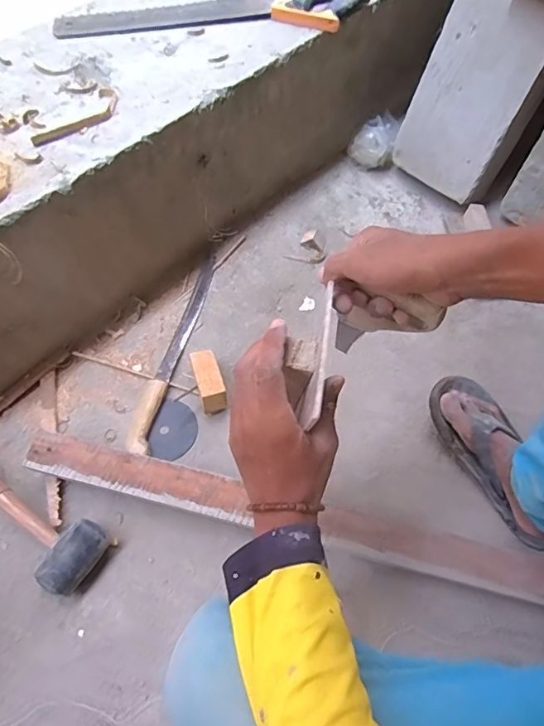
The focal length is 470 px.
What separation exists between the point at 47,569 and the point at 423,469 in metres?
0.547

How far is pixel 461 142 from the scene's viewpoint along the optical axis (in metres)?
0.881

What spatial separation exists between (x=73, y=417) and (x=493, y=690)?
66.8cm

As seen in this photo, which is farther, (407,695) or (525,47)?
(525,47)

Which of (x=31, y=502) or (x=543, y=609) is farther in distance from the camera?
(x=31, y=502)

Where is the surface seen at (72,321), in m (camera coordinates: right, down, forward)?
(-0.336, -0.069, 0.808)

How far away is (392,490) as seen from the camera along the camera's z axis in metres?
0.712

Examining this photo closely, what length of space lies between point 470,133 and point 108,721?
1073 millimetres

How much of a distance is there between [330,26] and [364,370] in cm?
56.7

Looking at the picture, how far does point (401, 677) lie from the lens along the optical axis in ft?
1.192

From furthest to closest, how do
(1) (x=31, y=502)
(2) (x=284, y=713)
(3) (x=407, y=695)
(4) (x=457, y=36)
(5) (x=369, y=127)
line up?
(5) (x=369, y=127), (4) (x=457, y=36), (1) (x=31, y=502), (3) (x=407, y=695), (2) (x=284, y=713)

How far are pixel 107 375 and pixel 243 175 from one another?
0.437 m

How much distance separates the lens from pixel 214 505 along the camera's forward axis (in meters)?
0.659

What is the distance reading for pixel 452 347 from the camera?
818 mm

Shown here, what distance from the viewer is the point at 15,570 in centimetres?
67.8

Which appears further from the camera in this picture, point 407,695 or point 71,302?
point 71,302

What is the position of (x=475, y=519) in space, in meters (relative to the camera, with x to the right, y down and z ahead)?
(0.301, 0.230, 0.693)

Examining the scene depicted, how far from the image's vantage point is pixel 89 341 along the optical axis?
0.863 meters

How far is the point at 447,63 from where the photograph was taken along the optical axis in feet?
2.775

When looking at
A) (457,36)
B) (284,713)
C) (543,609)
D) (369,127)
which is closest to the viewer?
(284,713)

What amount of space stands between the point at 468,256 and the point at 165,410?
1.878 ft

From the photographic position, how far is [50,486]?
71.6cm

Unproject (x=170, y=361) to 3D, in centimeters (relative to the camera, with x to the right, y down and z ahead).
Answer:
(-17.3, -0.2, 81.1)
